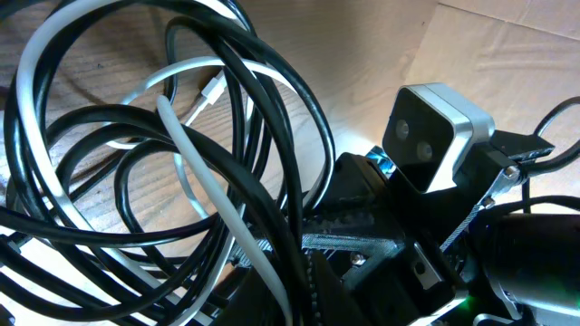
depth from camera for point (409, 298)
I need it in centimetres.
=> ~14.5 centimetres
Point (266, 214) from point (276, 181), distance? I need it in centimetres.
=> ~27.9 centimetres
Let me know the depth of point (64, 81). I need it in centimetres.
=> ~12.5 centimetres
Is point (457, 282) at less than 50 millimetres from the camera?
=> Nope
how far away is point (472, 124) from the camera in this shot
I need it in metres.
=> ~0.117 metres
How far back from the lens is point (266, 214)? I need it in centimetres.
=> ~8.4 centimetres
